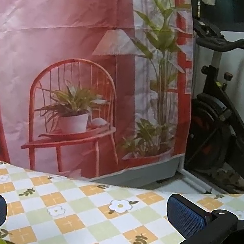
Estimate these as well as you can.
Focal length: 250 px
Input: Estimate, in the real 3D scene, the distance from the spot at (35, 97) to the pink backdrop @ (65, 40).
Output: Best guess: 27.3 centimeters.
Input: how far apart the spot at (156, 144) and the spot at (58, 92)
Output: They're about 63.3 centimeters apart.
Input: How far is the spot at (27, 108) located from the spot at (148, 221)?
Output: Straight line: 69.5 centimeters.
